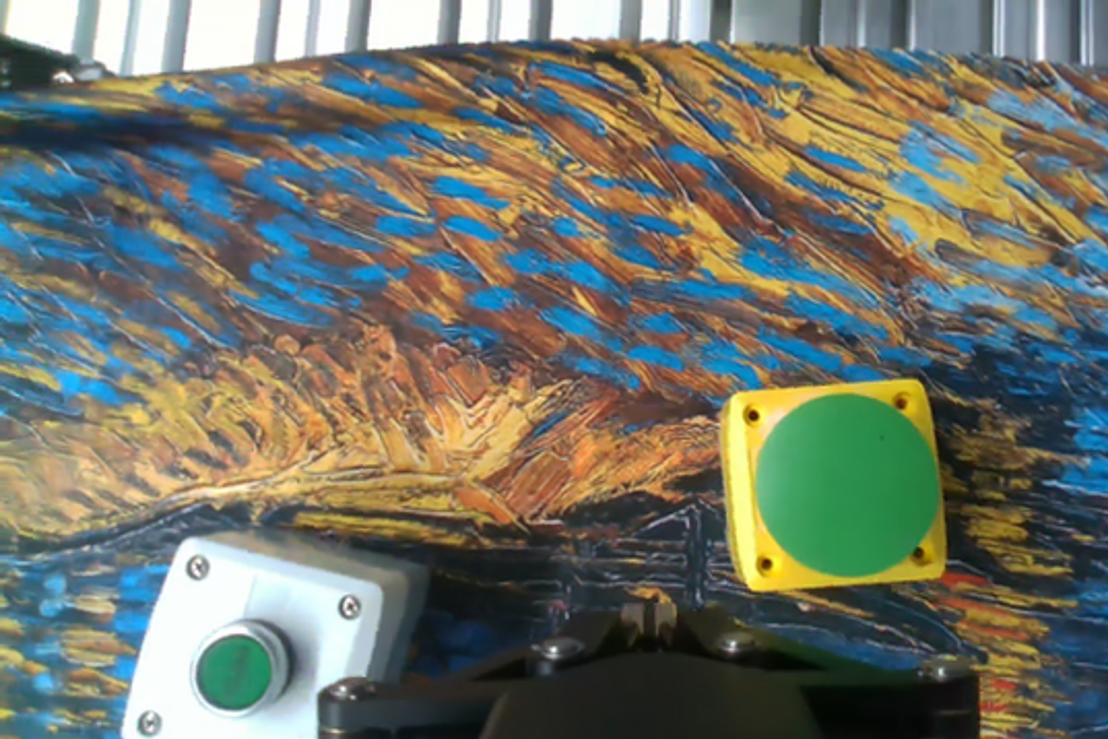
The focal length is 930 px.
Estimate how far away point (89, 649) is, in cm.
37.8
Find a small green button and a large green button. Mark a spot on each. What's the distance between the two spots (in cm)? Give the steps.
Small green button: pixel (236, 667), depth ≈ 29.7 cm
Large green button: pixel (846, 463), depth ≈ 30.6 cm
Gap in the image plane ≈ 20.6 cm
Depth gap = 30.6 - 29.7 = 0.9 cm
Total distance = sqrt(gap in the image plane^2 + depth gap^2) = sqrt(20.6^2 + 0.9^2) = 20.6 cm
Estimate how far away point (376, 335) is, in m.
0.40
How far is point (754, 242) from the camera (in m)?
0.40
